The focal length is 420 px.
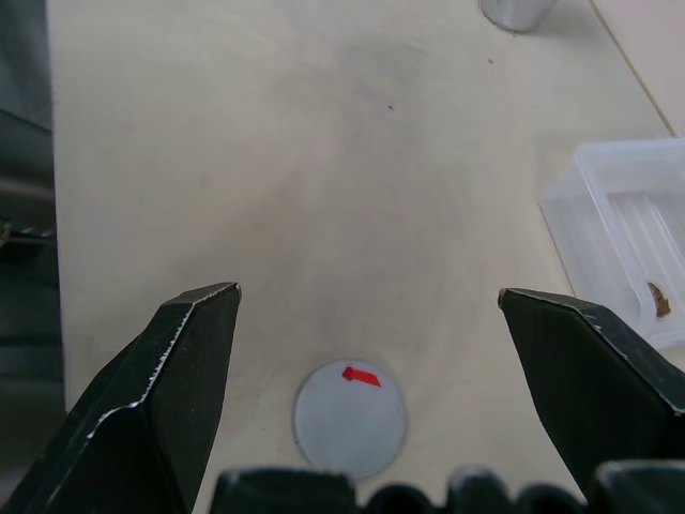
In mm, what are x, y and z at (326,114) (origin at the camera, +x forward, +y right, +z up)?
(257, -5, 87)

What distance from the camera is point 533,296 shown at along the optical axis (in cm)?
9.2

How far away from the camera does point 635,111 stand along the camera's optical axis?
1.039 feet

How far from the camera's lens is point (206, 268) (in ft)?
0.678

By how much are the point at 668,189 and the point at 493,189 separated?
5.28 inches

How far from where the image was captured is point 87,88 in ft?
0.763

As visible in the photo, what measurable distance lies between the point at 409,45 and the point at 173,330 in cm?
28.7

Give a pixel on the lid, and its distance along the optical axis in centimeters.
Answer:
(350, 418), 19.1 centimeters

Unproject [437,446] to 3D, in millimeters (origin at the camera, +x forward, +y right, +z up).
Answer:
(193, 47, -87)

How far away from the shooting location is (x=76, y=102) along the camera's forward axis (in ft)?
0.749

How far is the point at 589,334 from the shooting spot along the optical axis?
7.1 centimetres

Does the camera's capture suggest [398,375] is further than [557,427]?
Yes

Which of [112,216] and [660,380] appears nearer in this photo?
[660,380]

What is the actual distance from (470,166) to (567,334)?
0.203 m

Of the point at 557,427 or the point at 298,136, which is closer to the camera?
the point at 557,427

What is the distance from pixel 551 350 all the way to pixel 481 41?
299mm

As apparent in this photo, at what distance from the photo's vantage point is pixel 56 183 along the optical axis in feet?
0.684

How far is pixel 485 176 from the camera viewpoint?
26.2 cm
